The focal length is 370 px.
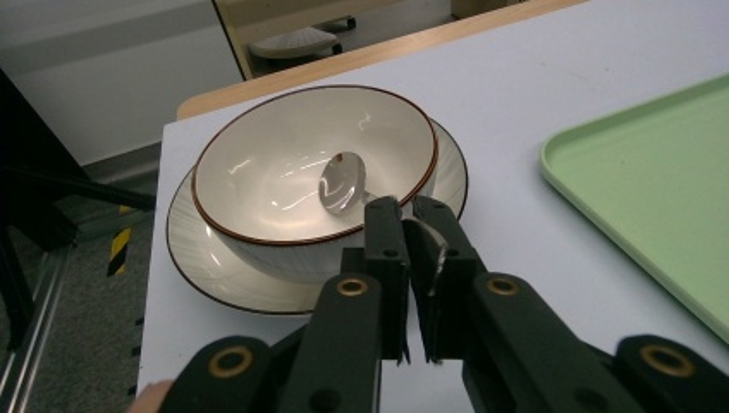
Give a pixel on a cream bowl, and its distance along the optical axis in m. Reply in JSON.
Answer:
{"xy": [284, 164], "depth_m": 0.215}

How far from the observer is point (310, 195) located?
0.708 ft

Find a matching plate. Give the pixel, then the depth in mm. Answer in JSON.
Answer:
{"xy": [193, 250], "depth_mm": 206}

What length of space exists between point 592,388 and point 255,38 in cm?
144.1

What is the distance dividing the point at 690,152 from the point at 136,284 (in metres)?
1.17

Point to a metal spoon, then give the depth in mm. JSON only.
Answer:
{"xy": [343, 183], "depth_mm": 204}

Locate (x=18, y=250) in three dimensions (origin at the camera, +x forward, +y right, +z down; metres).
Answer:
(1.168, -1.094, 0.138)

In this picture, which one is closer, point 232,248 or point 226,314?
point 232,248

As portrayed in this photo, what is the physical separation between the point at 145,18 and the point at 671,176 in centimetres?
133.0

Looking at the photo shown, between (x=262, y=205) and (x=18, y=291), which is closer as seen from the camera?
(x=262, y=205)

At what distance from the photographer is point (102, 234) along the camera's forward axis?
3.850 feet

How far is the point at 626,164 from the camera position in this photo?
0.24 metres

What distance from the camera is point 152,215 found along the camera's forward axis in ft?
3.92

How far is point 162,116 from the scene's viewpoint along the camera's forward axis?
1.28 meters

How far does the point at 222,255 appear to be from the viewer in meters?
0.21

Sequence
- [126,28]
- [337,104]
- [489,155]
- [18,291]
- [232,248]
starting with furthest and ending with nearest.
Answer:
[126,28], [18,291], [489,155], [337,104], [232,248]

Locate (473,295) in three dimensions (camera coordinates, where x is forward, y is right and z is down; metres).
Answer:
(0.071, 0.021, 0.017)

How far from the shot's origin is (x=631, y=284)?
0.597ft

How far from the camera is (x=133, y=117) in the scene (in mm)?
1253

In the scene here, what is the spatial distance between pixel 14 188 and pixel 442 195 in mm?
1270
